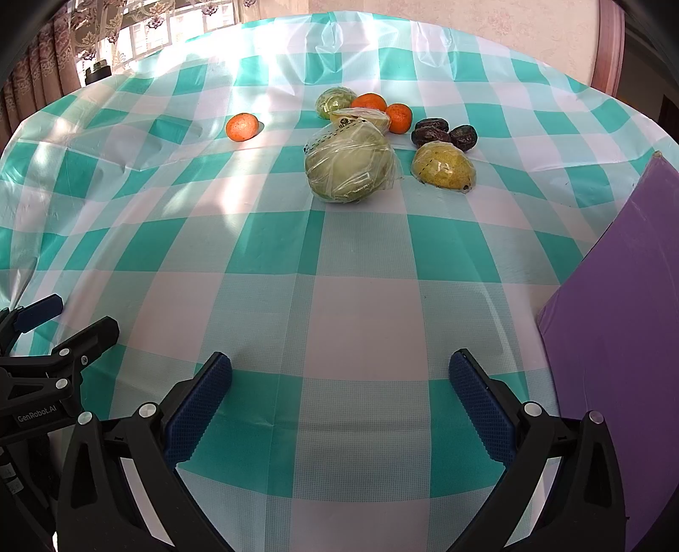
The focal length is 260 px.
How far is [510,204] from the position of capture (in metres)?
0.190

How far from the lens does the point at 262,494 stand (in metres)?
0.078

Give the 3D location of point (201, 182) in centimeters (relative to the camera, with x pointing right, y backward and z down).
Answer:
(-13.4, -21.3, -9.5)

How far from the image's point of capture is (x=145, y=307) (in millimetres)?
132

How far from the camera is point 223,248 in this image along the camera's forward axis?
0.159 m

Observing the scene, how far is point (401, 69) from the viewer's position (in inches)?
10.98

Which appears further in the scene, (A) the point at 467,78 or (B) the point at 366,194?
(A) the point at 467,78

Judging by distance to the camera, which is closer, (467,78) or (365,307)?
(365,307)

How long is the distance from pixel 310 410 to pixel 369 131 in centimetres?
16.9

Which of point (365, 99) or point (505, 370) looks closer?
point (505, 370)

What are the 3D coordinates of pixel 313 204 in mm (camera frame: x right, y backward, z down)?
(-20, -182, -55)

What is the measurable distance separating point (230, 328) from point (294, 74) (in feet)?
1.216

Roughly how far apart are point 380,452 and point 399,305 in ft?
0.239

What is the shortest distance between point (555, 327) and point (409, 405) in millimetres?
90

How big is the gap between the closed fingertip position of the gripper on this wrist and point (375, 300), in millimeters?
32

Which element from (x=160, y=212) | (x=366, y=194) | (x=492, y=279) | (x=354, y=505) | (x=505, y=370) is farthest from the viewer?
(x=160, y=212)

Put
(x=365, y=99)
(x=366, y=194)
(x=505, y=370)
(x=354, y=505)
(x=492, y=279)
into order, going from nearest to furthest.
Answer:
1. (x=354, y=505)
2. (x=505, y=370)
3. (x=492, y=279)
4. (x=366, y=194)
5. (x=365, y=99)

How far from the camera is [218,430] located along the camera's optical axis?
0.308 feet

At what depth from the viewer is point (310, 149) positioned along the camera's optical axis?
17.0 centimetres

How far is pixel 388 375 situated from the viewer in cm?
11.1

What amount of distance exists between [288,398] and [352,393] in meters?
0.028

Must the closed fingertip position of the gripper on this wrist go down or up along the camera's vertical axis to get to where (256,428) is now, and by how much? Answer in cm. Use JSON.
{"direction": "down", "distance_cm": 2.7}

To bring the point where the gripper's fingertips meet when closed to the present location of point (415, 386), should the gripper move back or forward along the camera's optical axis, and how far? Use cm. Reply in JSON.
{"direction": "back", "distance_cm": 2.2}

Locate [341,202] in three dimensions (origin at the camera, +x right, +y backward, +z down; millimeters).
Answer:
(0, -169, -53)

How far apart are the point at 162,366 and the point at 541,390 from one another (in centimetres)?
20.2

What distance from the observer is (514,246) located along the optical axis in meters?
0.159

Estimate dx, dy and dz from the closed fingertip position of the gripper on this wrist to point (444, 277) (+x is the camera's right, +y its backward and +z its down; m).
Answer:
(0.058, -0.013, -0.039)
